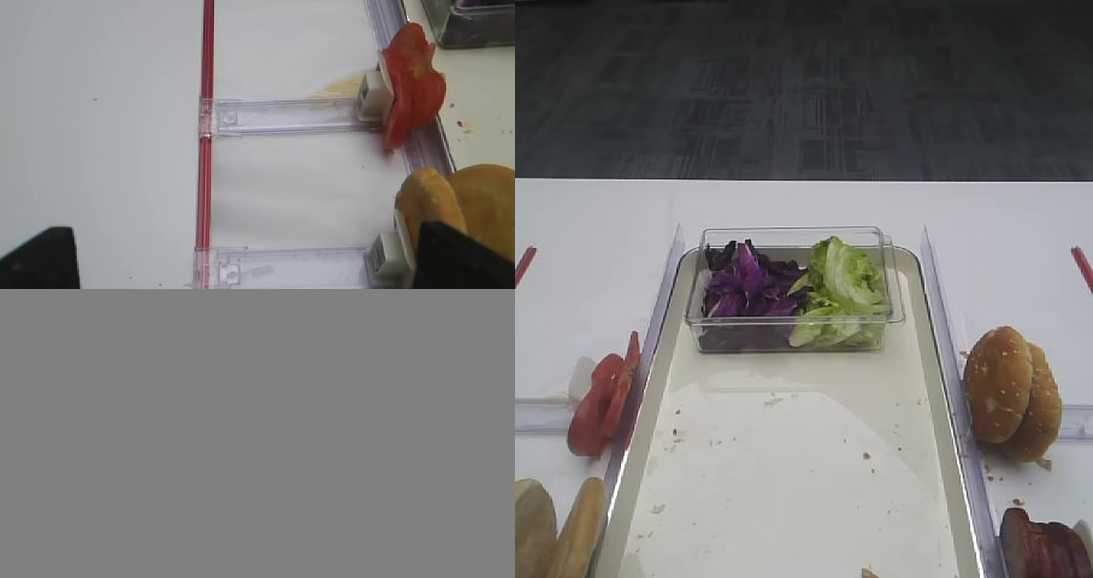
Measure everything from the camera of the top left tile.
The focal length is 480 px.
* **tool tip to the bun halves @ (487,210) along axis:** 0.143 m.
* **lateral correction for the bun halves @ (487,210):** Right.
